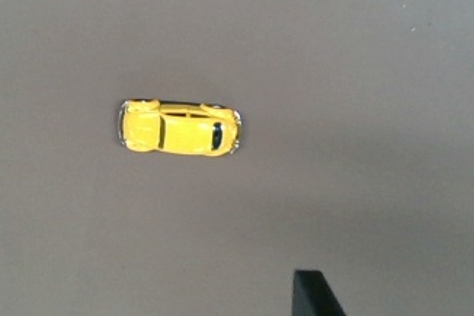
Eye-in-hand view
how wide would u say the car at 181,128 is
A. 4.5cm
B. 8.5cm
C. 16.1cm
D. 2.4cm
A
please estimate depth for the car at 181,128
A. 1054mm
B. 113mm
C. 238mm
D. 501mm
D
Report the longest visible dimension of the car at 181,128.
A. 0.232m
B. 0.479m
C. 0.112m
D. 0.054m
C
